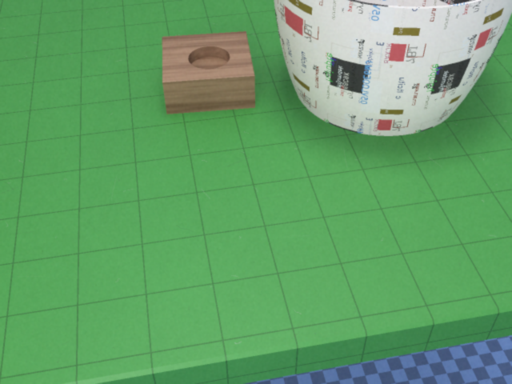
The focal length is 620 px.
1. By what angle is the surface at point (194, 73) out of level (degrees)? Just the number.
0
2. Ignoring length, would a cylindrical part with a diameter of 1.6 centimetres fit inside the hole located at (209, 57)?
yes
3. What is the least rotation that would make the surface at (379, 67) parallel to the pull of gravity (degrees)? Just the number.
6
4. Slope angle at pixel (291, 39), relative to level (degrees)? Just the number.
83
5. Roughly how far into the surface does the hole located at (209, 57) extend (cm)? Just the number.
0.9
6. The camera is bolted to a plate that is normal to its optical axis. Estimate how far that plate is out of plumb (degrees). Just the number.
44
